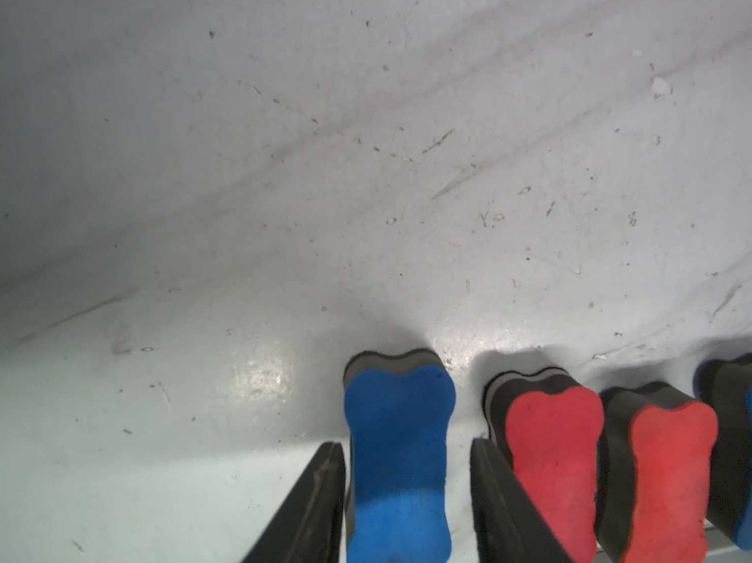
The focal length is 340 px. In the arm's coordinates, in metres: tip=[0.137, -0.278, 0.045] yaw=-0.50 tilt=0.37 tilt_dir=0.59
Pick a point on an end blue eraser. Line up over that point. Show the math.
End blue eraser: at (397, 454)
Going straight down, the gripper lands at: (395, 443)
Error right in the image: about 0.001 m
Error up in the image: about -0.003 m
Image right, in the arm's axes = (cos(yaw), sin(yaw)) = (cos(-0.50), sin(-0.50)) = (0.878, -0.479)
Image up, in the arm's axes = (-sin(yaw), cos(yaw)) = (0.479, 0.878)
Move = error right * image right + error up * image up = 0.001 * (0.878, -0.479) + (-0.003) * (0.479, 0.878) = (-0.001, -0.003) m
New position = tip + move = (0.137, -0.278) + (-0.001, -0.003) = (0.136, -0.281) m
Length of the move = sqrt((-0.001)^2 + (-0.003)^2) = 0.003 m
Lined up already (within 0.02 m)? 0.003 < 0.02, so yes
